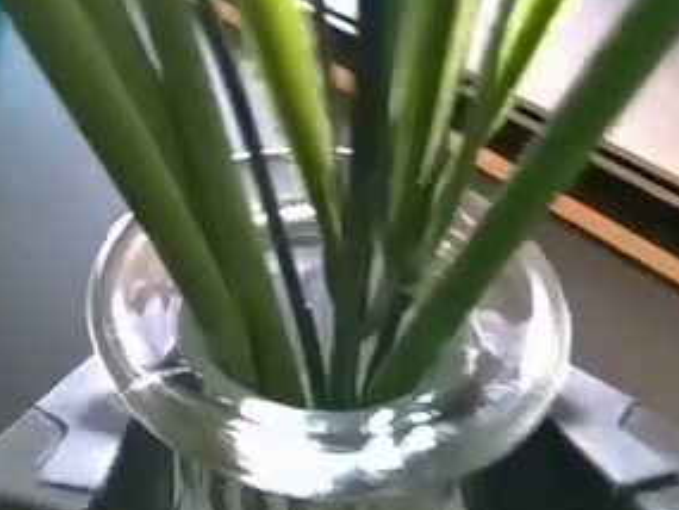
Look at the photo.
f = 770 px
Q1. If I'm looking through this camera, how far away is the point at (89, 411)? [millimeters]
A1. 73 mm

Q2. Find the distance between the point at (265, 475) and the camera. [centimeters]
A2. 7.4 cm

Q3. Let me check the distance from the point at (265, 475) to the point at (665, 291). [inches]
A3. 10.3 in

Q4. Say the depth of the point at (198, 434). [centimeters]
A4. 7.6 cm

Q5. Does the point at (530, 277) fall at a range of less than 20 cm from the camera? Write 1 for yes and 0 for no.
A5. 1

